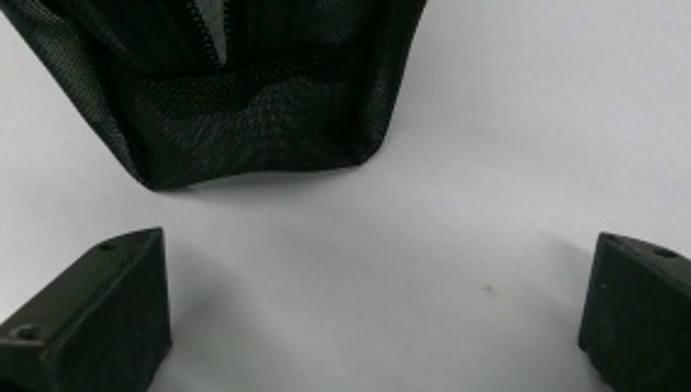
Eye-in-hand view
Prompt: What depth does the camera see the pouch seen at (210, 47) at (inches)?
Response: 3.2

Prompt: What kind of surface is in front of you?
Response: A plain, pale grey-white surface.

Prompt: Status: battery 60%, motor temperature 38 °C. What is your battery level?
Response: My battery level is 60%.

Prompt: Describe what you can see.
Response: A black mesh item with a zip lies on a plain pale surface, with two dark gripper fingers showing at the lower left and lower right.

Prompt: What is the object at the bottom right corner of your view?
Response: It is one of your dark gripper fingers.

